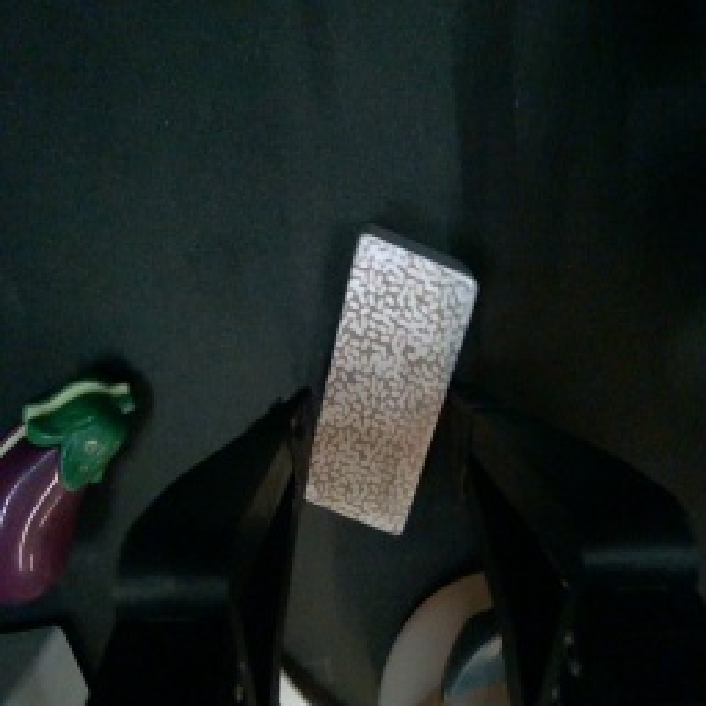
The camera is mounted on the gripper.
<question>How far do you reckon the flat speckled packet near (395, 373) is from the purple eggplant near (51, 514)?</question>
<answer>about 146 millimetres</answer>
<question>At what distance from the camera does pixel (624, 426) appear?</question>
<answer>about 159 millimetres</answer>
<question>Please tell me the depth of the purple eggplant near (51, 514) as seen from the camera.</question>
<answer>about 173 millimetres</answer>
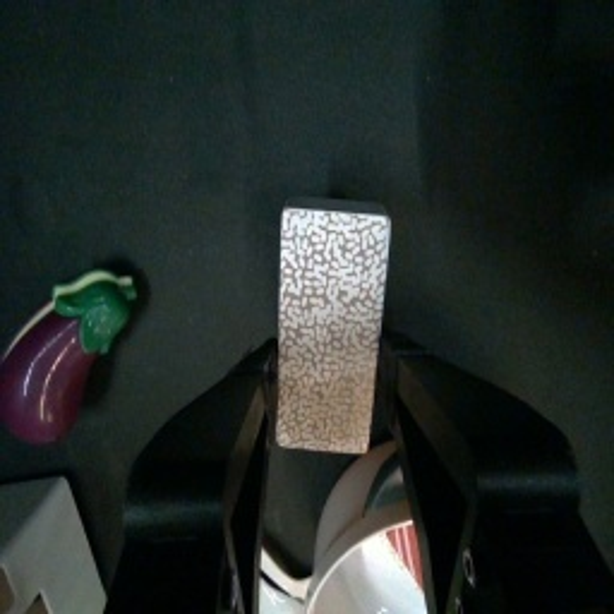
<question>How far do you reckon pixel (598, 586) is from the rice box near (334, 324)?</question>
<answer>about 86 millimetres</answer>
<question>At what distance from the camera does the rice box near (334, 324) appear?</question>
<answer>about 133 millimetres</answer>
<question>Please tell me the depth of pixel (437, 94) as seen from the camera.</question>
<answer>about 165 millimetres</answer>
